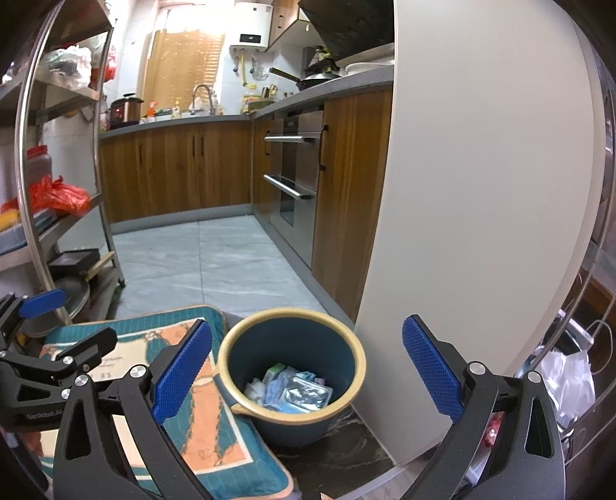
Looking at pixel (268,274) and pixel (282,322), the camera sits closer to pixel (282,322).
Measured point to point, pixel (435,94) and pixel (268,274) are 98 cm apart.
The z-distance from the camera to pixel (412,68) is 23 cm.
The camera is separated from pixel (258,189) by 154 cm.
